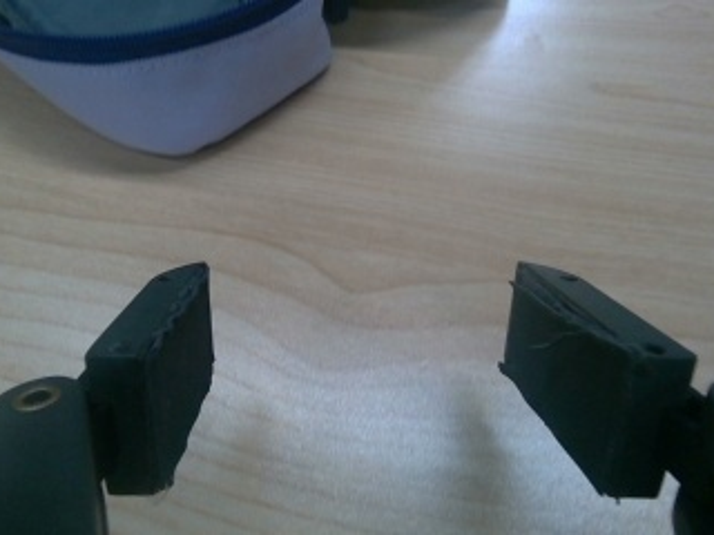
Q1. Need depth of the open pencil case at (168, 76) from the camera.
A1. About 145 mm.

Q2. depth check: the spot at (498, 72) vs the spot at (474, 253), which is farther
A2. The spot at (498, 72) is the more distant one.

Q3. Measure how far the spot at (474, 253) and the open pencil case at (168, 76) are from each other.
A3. About 108 mm.

